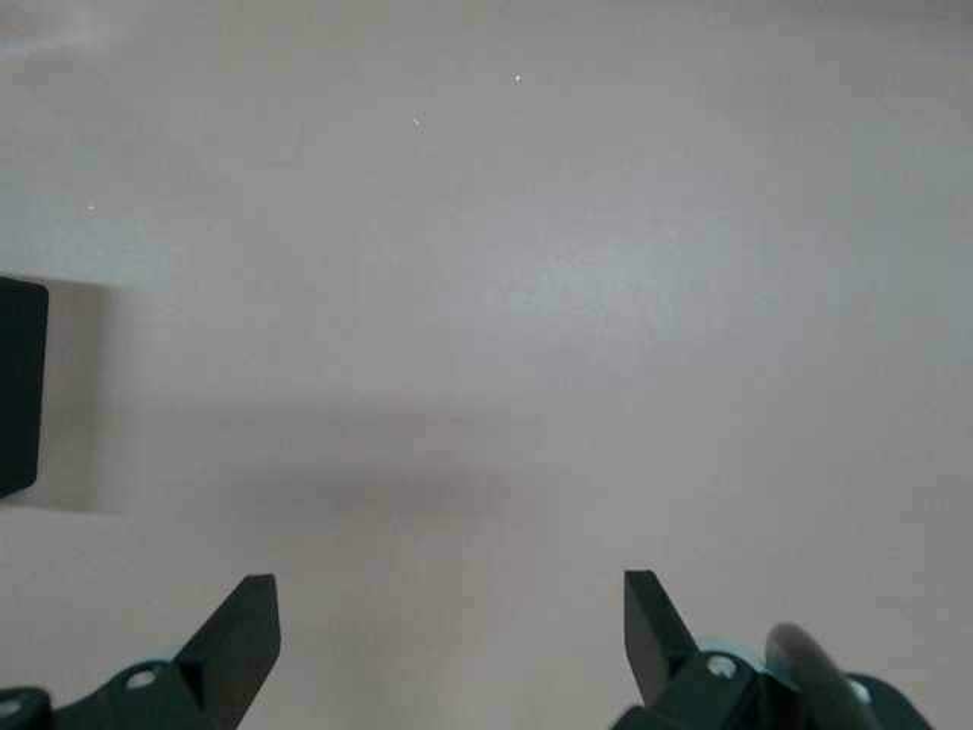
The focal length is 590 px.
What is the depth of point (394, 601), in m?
0.65
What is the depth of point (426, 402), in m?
0.63
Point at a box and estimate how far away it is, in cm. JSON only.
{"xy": [17, 388], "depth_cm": 60.2}
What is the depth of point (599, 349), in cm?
62.4
